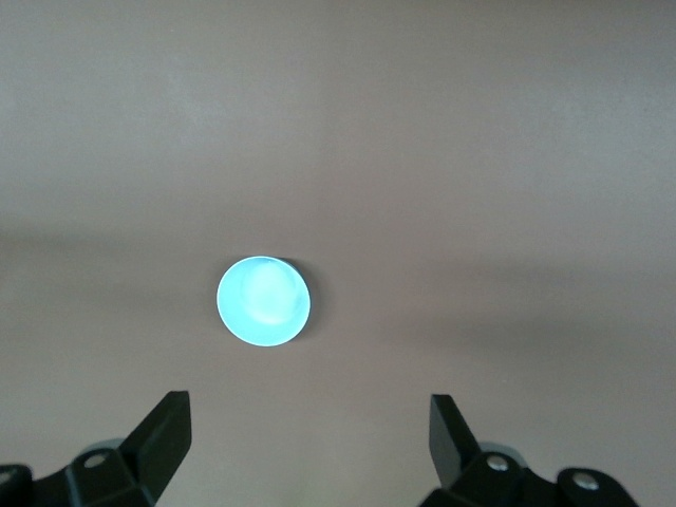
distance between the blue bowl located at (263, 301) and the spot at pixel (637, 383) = 52.3 cm
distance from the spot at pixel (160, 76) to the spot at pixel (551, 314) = 59.0 cm
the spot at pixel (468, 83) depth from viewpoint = 48.8 cm
